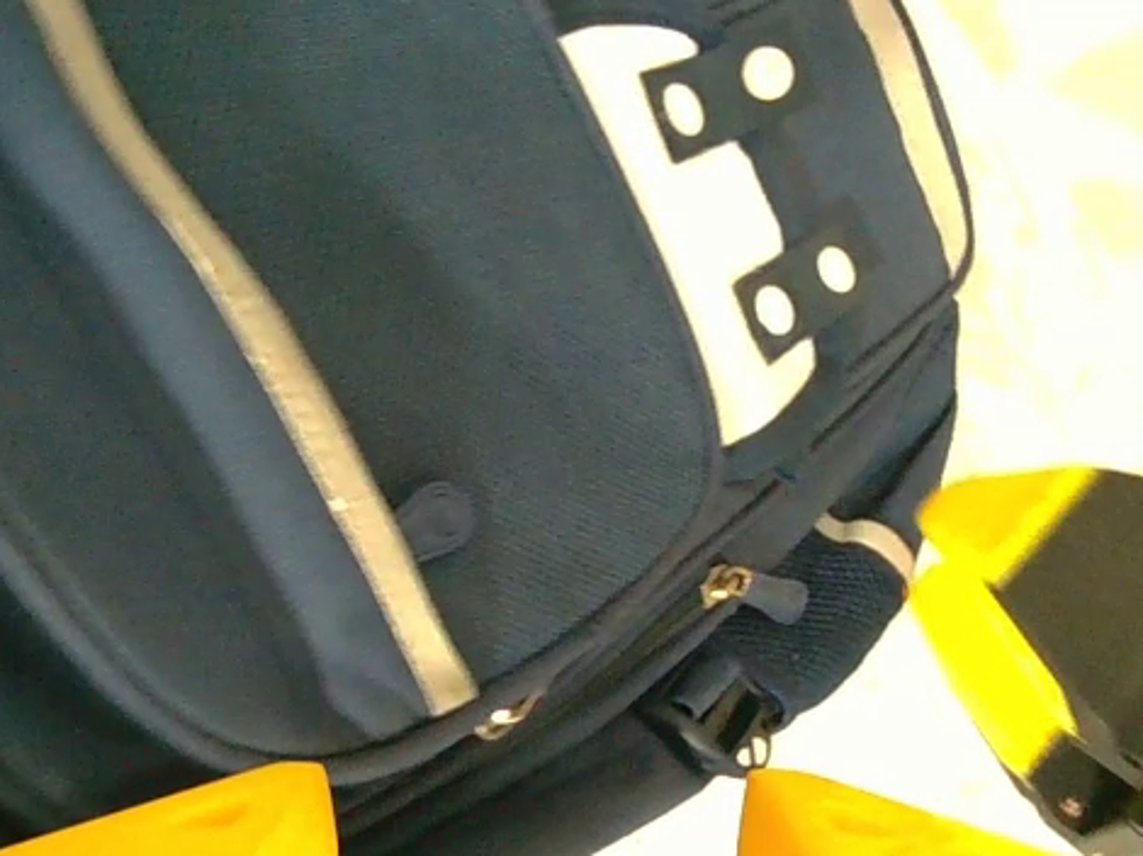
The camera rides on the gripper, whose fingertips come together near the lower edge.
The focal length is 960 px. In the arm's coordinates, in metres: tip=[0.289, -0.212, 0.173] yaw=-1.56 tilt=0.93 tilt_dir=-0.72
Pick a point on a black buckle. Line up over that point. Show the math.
Black buckle: pixel (728, 716)
Spot straight below the gripper: (230, 749)
Gap right in the image ≈ 0.142 m
Gap up in the image ≈ -0.002 m
Image right, in the arm's axes = (cos(yaw), sin(yaw)) = (cos(-1.56), sin(-1.56)) = (0.011, -1.000)
Image up, in the arm's axes = (-sin(yaw), cos(yaw)) = (1.000, 0.011)
Move = gap right · image right + gap up · image up = 0.142 · (0.011, -1.000) + (-0.002) · (1.000, 0.011) = (0.000, -0.142) m
Target = tip + move = (0.289, -0.212) + (0.000, -0.142) = (0.289, -0.354) m
Length of the move = √(0.000² + (-0.142)²) = 0.142 m
Lined up before the move (within 0.02 m)? 0.142 ≥ 0.02, so no
